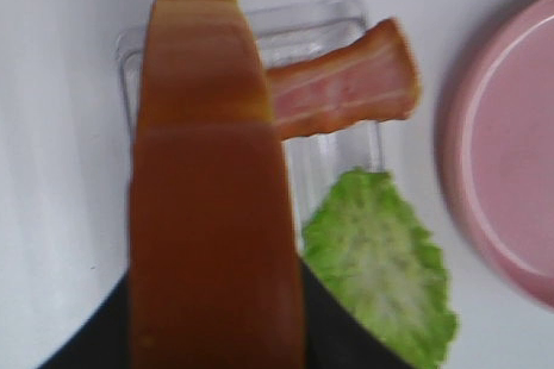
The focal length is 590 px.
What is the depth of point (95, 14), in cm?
33.2
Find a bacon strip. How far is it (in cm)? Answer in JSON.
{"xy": [366, 80], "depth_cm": 31.0}
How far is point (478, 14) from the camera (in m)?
0.376
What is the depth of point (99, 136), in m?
0.336
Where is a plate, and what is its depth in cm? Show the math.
Position in the image: (520, 139)
Edges: (519, 14), (519, 288)
Apparent span = 288 - 14 = 274 px
Actual span ≈ 16.7 cm
Depth = focal length * actual span / apparent span = 590 * 16.7 / 274 = 36.0 cm
